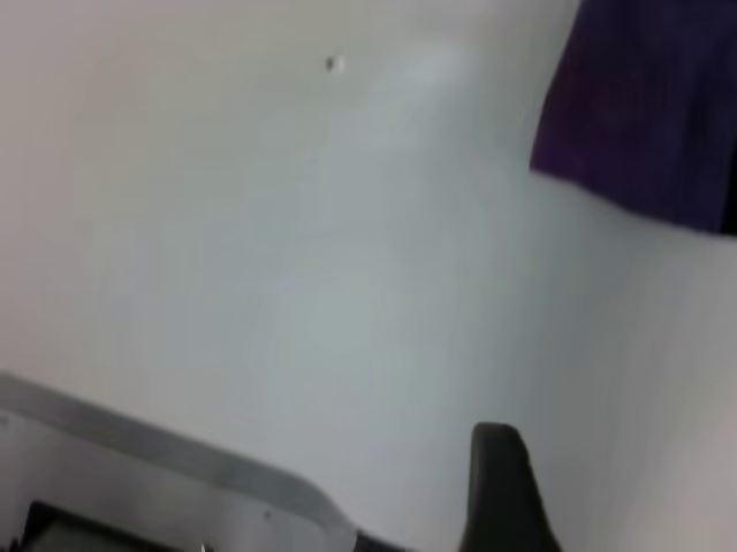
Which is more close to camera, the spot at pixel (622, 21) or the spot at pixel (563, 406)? the spot at pixel (622, 21)
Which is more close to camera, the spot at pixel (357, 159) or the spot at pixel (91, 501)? the spot at pixel (357, 159)
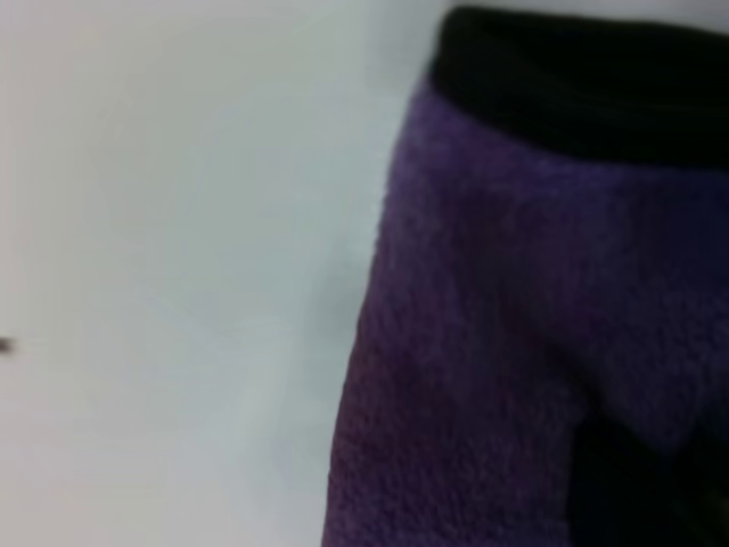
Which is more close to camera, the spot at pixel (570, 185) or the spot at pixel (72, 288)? the spot at pixel (570, 185)
